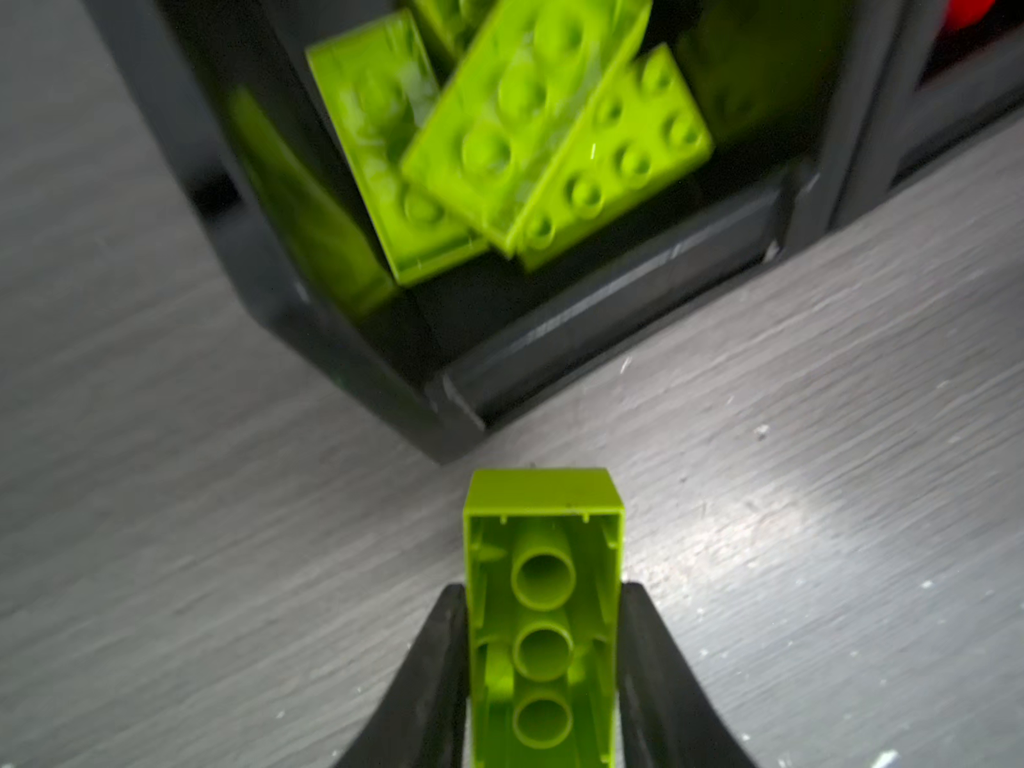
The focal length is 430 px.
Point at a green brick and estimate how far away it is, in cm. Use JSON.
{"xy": [547, 49], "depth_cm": 10.4}
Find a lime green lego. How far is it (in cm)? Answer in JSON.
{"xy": [560, 507], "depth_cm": 8.4}
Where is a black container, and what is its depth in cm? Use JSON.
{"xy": [466, 372], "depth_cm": 9.8}
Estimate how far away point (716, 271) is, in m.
0.110
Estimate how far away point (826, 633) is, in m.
0.154
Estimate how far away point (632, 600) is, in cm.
8.6
